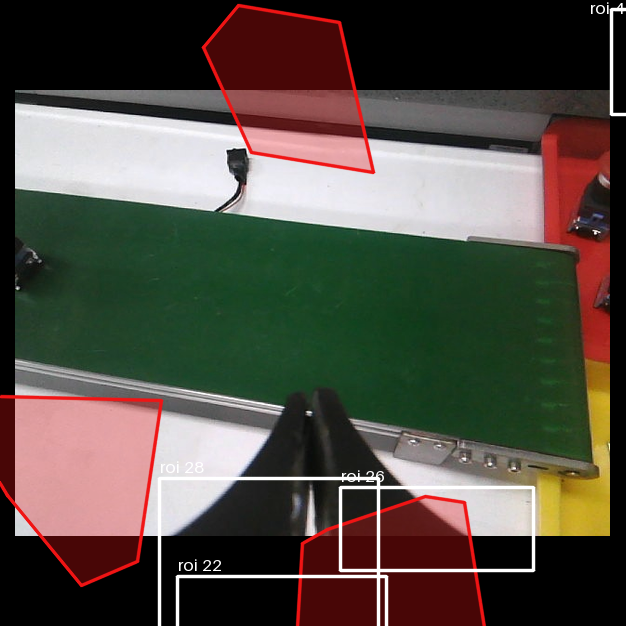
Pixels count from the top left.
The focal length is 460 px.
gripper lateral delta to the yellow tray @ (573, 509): right: 176 mm
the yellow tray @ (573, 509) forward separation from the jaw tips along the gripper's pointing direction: 148 mm
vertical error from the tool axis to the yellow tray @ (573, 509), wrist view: down: 172 mm
